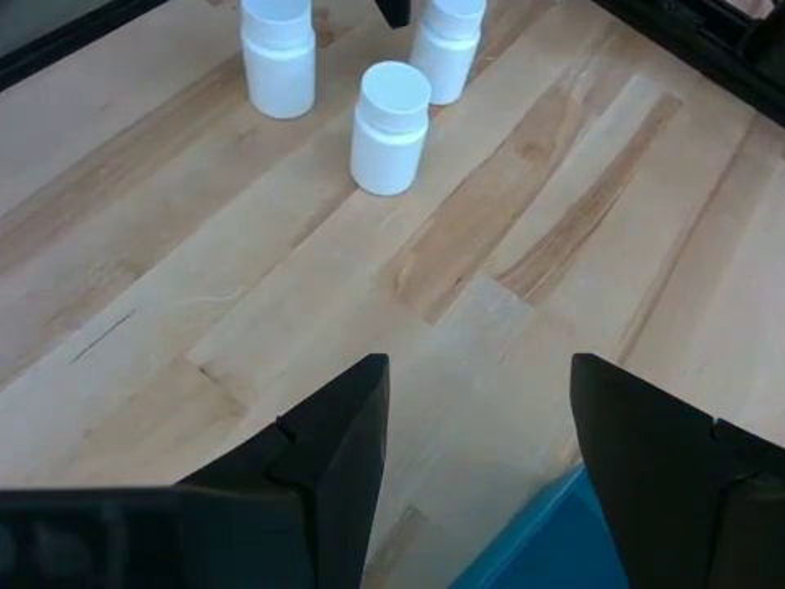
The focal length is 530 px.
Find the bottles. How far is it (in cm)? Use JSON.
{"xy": [391, 121], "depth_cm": 27.0}
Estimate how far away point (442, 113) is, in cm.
36.4
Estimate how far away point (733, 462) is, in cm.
6.2
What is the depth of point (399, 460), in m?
0.263
